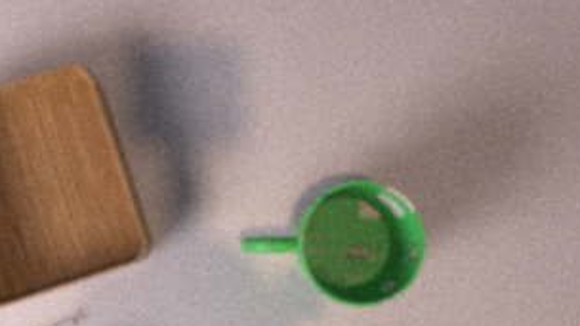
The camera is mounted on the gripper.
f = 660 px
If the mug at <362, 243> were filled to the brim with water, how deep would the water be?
Roughly 7 centimetres

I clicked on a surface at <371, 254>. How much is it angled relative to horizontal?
Roughly 0 deg

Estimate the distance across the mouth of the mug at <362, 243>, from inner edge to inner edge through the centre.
Roughly 7 centimetres

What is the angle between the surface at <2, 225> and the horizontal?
Roughly 0 deg

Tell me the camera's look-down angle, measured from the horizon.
Roughly 83 deg

